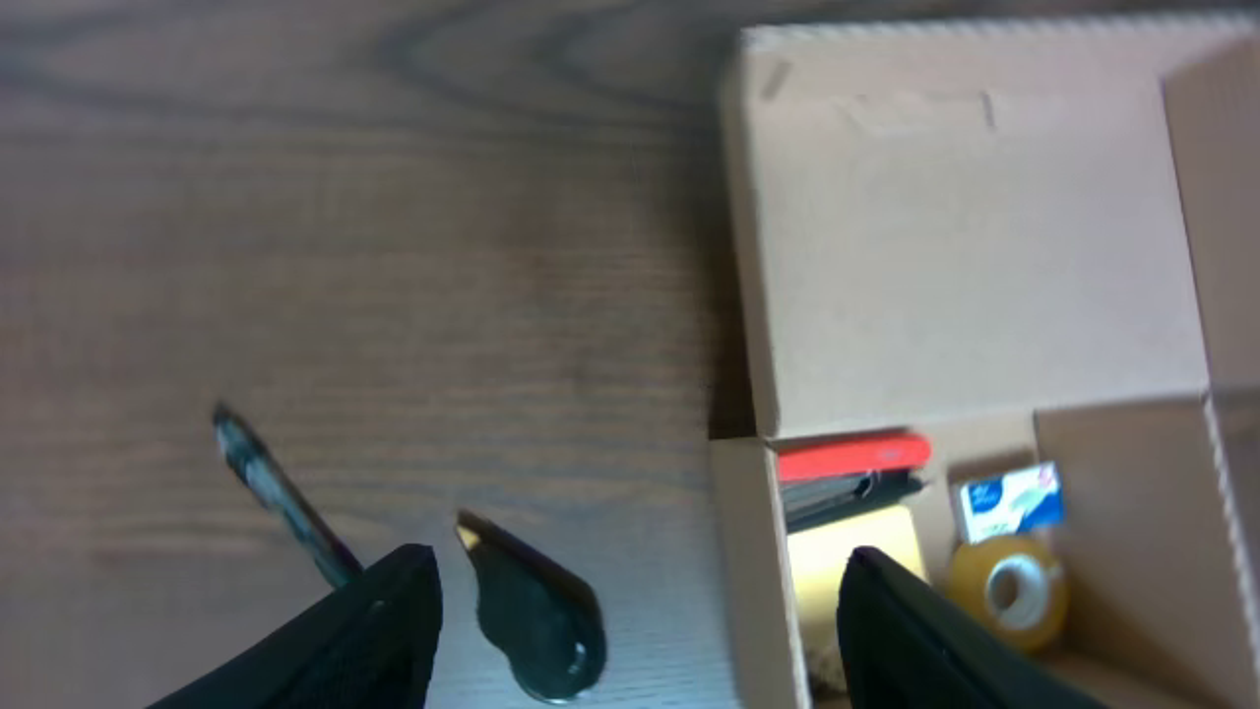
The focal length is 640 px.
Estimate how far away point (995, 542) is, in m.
0.327
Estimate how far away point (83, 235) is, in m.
0.313
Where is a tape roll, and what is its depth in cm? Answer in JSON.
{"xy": [1008, 583], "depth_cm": 33.0}
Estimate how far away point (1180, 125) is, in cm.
26.5
